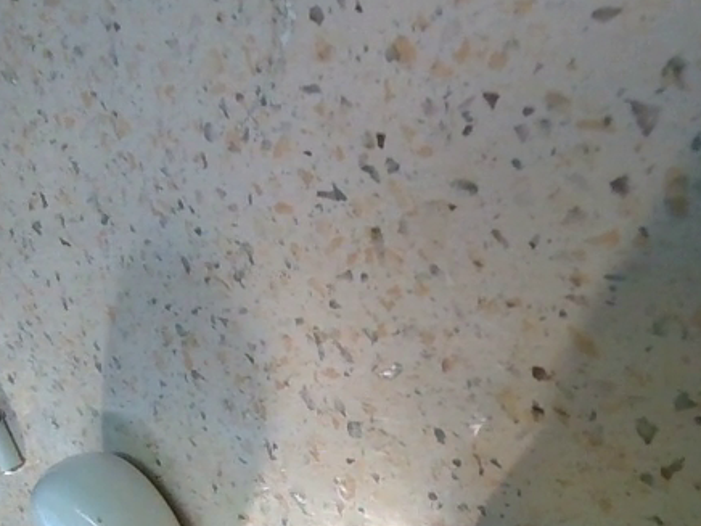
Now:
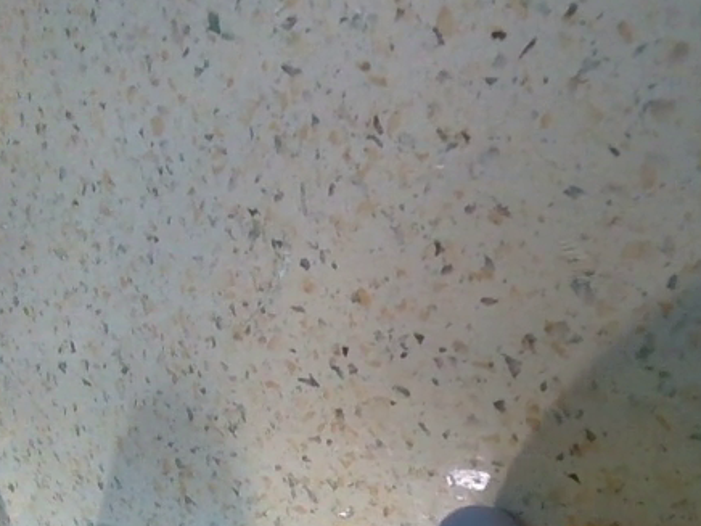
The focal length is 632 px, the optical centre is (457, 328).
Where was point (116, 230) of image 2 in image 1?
[68, 26]
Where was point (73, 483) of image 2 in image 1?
[70, 367]
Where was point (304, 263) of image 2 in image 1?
[315, 14]
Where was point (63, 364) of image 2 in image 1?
[37, 223]
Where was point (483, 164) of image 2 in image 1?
out of view
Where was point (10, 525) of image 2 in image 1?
[17, 421]
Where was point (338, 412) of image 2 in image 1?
[374, 233]
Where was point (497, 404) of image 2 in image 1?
[616, 185]
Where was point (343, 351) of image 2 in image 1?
[377, 141]
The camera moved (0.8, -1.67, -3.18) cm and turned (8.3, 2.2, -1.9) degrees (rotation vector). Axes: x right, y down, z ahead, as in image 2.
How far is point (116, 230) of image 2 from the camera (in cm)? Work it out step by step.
Same point in image 1: (68, 26)
Lens distortion: small
Corrected for the turn = (68, 26) rotated by (-8.3, -2.2, 1.9) degrees = (66, 114)
Shift in y = 114 - 230 = -116 px
Pixels from centre = 114 - 328 = -214 px
Depth = (focal length * move down - pixels from centre * move ahead) / shift = (632 * (-1.67) - (-214) * (-3.18)) / (-116) = (-1055.44 - 680.52) / (-116) = -1735.96 / (-116) = 15.0 cm
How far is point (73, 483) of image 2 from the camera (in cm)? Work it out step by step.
Same point in image 1: (70, 367)
Lens distortion: small
Corrected for the turn = (70, 367) rotated by (-8.3, -2.2, 1.9) degrees = (25, 449)
Shift in x = 25 - 73 = -48 px
Pixels from centre = 25 - 457 = -432 px
Depth = (focal length * move right - pixels from centre * move ahead) / shift = (632 * 0.8 - (-432) * (-3.18)) / (-48) = (505.6 - 1373.76) / (-48) = -868.16 / (-48) = 18.1 cm
